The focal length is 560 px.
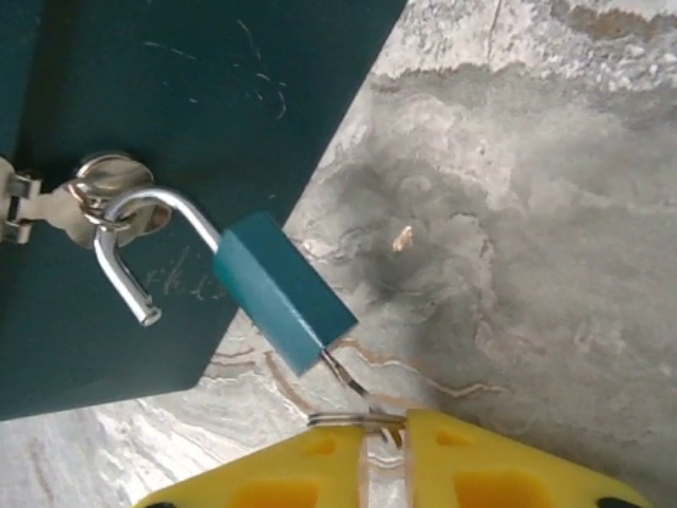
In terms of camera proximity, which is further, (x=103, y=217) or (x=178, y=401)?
(x=178, y=401)

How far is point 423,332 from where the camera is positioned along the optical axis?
0.10 m

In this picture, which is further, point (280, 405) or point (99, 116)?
point (280, 405)

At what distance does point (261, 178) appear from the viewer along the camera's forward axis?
4.88 inches

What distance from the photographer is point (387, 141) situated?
11.0 centimetres

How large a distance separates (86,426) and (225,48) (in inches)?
9.28

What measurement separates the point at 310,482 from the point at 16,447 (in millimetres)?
421

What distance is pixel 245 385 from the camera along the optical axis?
0.15 metres

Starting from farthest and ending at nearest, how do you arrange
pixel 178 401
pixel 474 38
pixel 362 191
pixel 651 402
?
pixel 178 401 > pixel 362 191 > pixel 474 38 > pixel 651 402

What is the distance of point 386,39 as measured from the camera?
109 millimetres

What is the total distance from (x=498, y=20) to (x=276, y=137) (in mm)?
50

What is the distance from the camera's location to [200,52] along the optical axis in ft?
0.32

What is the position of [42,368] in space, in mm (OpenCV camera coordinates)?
(-68, 26, 135)

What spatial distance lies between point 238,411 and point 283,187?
6.7 centimetres

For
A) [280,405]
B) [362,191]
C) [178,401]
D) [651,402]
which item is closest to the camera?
[651,402]

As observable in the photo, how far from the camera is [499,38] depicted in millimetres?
89

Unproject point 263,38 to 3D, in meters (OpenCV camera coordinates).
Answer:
(-0.013, -0.039, 0.099)

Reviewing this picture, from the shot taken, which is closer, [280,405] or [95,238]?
[95,238]

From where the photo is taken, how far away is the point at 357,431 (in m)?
0.09

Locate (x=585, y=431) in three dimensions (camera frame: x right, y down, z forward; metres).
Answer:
(0.035, 0.025, 0.078)

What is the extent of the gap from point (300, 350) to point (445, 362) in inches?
1.02

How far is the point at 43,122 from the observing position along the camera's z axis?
0.09 metres

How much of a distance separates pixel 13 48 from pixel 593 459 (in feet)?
0.33
